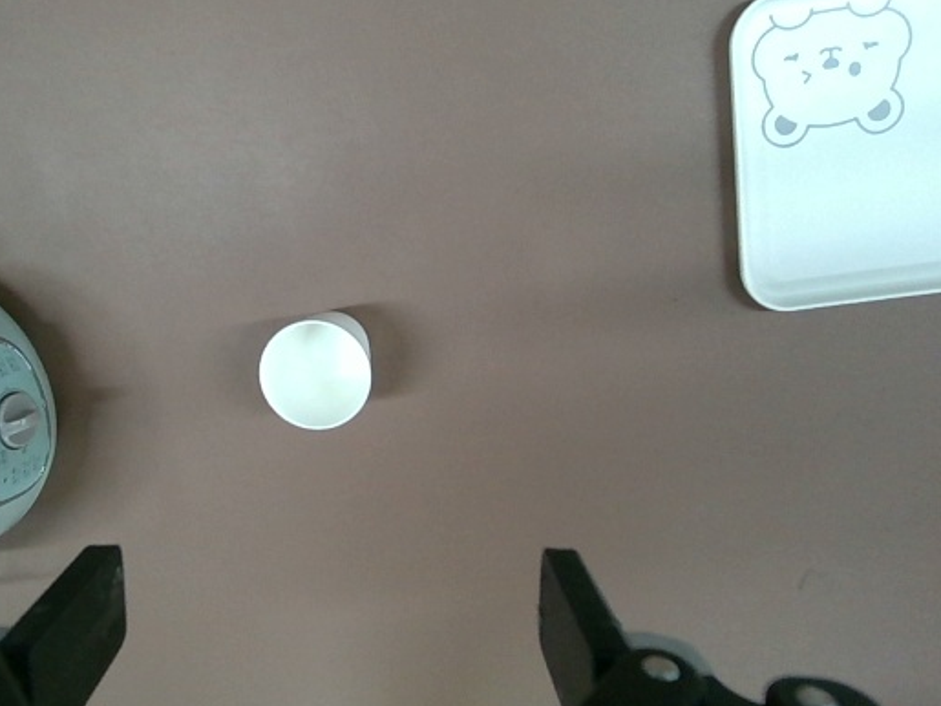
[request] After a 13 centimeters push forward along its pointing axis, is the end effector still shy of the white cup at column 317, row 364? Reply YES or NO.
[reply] YES.
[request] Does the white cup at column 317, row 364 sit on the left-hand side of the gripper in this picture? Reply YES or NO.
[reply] YES.
